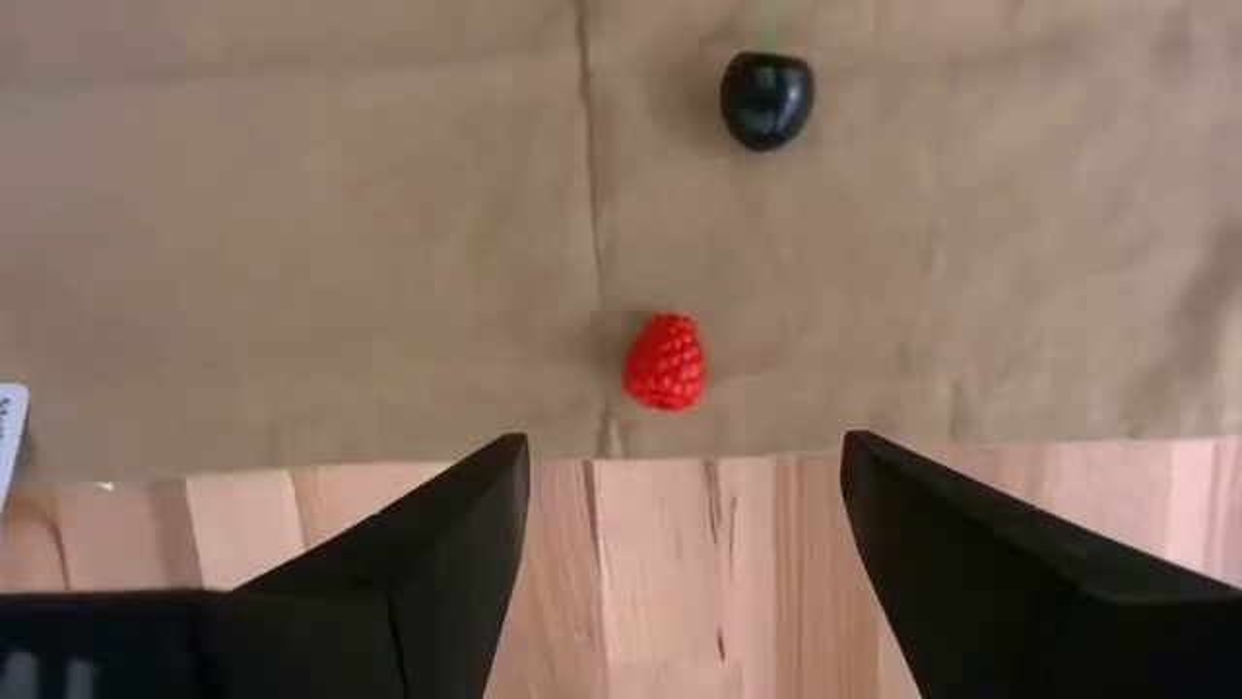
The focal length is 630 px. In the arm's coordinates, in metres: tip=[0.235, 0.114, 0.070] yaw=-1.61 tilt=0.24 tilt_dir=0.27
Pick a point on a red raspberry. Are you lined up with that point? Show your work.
Red raspberry: pixel (664, 364)
Spot straight below the gripper: (688, 387)
Error right in the picture ≈ -0.006 m
Error up in the picture ≈ 0.006 m
Picture right, in the arm's axes = (cos(yaw), sin(yaw)) = (cos(-1.61), sin(-1.61)) = (-0.039, -0.999)
Picture up, in the arm's axes = (-sin(yaw), cos(yaw)) = (0.999, -0.039)
Move = error right · picture right + error up · picture up = -0.006 · (-0.039, -0.999) + 0.006 · (0.999, -0.039) = (0.006, 0.006) m
Target = tip + move = (0.235, 0.114) + (0.006, 0.006) = (0.241, 0.120) m
Distance to move = √(0.006² + 0.006²) = 0.008 m
Lined up (within 0.02 m)? 0.008 < 0.02, so yes
